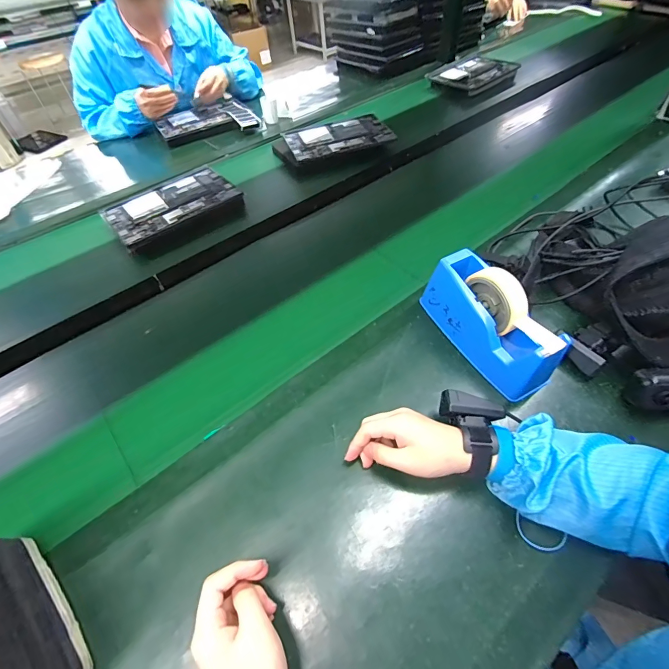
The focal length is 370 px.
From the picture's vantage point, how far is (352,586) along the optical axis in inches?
14.61

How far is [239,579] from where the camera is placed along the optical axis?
0.323 m

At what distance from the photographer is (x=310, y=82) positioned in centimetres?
140.2

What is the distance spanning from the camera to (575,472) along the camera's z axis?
0.362 metres

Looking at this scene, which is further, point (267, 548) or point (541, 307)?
point (541, 307)

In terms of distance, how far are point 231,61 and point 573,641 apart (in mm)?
1513

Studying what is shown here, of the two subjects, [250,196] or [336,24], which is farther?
[336,24]

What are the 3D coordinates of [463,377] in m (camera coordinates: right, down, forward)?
(0.178, 0.059, 0.507)

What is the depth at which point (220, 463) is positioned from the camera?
1.440 ft

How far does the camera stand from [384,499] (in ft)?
1.378

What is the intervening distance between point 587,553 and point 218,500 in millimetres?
399

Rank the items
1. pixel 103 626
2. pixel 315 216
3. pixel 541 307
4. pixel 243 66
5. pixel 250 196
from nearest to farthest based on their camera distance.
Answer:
pixel 103 626 < pixel 541 307 < pixel 315 216 < pixel 250 196 < pixel 243 66

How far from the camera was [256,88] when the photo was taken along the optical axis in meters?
1.172

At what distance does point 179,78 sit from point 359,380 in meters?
1.126

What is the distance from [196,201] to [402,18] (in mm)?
933

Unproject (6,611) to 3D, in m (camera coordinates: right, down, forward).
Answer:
(-0.271, 0.230, 0.303)

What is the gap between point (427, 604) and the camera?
0.362 metres

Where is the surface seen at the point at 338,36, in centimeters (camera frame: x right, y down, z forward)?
(1.3, -103.8, 127.8)

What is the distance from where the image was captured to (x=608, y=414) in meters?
0.476

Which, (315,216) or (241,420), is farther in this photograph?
(315,216)

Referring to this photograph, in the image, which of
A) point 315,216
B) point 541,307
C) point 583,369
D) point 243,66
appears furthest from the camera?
point 243,66

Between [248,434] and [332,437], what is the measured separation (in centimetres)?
10.5

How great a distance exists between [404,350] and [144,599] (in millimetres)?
414
